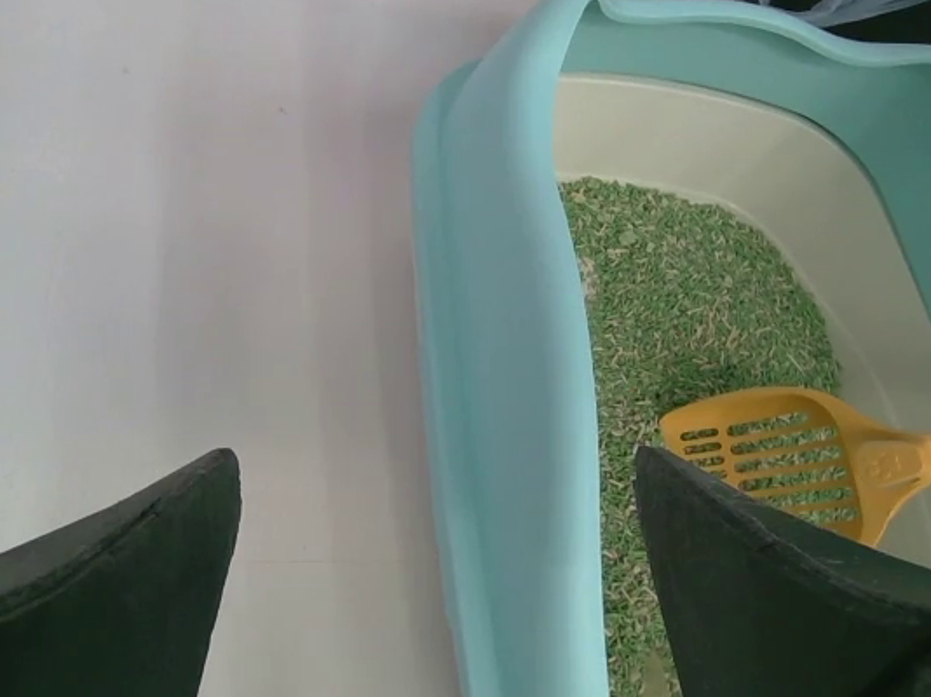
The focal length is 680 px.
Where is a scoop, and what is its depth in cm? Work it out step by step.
Location: (808, 459)
Edge pixels: (661, 430), (928, 485)
Span in the image = sqrt((928 - 661)**2 + (485 - 430)**2) = 273 px
Real span ~ 13.7 cm
Depth = focal length * real span / span in the image = 680 * 13.7 / 273 = 34.1 cm
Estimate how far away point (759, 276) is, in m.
0.474
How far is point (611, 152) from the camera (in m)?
0.453
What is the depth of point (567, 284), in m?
0.246
